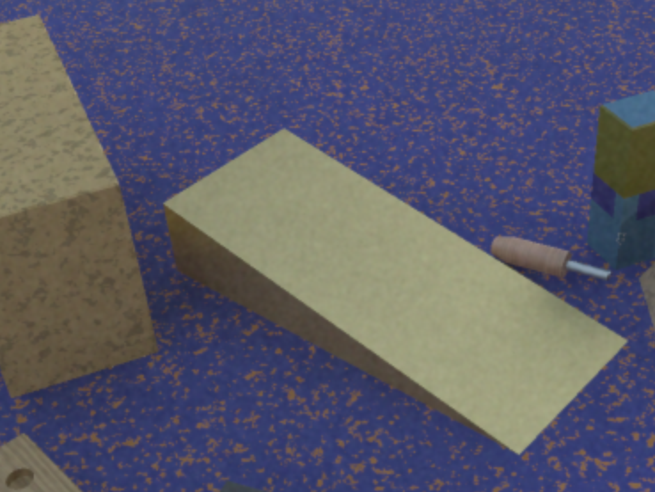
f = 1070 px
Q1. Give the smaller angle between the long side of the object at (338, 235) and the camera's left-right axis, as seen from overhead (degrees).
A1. 42°

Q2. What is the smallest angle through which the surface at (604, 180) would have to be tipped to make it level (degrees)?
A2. 90°

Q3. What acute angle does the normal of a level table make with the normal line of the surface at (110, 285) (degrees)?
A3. 90°

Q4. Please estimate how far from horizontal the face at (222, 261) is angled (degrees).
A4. 90°

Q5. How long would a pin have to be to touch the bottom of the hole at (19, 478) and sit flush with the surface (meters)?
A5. 0.004 metres

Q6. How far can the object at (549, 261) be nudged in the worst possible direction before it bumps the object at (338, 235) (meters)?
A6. 0.010 metres

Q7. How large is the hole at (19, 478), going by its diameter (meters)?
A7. 0.009 metres

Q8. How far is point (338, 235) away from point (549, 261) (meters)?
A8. 0.085 metres

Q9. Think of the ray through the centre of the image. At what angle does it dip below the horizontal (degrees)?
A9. 36°

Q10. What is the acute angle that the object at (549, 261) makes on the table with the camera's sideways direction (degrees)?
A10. 30°

